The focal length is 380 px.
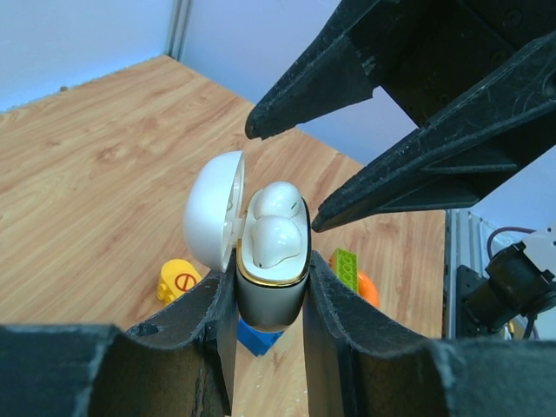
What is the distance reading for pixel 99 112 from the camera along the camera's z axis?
0.614 m

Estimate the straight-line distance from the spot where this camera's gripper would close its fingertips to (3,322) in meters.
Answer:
0.333

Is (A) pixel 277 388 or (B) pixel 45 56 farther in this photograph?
(B) pixel 45 56

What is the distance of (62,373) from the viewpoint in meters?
0.031

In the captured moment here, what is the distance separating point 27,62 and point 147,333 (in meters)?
0.640

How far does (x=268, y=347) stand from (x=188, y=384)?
37.1 cm

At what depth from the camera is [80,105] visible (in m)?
0.610

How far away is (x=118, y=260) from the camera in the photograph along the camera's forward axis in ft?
1.433

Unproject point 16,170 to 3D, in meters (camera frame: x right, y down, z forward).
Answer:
(-0.332, -0.048, 0.473)

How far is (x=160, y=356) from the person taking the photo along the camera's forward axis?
42 millimetres

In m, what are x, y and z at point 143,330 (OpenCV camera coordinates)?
(-0.026, 0.024, 0.073)

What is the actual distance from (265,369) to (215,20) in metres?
0.725

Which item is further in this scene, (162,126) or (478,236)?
(478,236)

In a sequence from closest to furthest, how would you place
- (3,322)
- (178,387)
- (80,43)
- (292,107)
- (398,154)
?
(178,387) < (398,154) < (292,107) < (3,322) < (80,43)

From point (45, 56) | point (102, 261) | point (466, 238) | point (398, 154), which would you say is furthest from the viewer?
point (466, 238)

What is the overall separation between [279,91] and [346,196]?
0.146ft

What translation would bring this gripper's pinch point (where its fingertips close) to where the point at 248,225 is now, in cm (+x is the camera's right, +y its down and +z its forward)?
(-0.8, -1.3, -3.1)

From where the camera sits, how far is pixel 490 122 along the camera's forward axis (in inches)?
4.24

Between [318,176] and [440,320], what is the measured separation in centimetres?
32.2

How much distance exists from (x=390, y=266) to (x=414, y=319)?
0.094 metres

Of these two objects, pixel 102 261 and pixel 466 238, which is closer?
pixel 102 261

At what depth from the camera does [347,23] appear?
12.6cm

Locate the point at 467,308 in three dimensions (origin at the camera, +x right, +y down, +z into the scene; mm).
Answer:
(295, 156, 578)

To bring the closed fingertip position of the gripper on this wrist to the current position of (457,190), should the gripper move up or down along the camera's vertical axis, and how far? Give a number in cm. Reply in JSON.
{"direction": "up", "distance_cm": 2.6}

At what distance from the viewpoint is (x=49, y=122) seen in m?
0.555

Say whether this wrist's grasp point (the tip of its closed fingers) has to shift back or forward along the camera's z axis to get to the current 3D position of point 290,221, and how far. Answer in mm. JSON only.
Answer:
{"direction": "back", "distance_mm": 35}

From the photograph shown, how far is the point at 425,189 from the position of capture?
149 mm
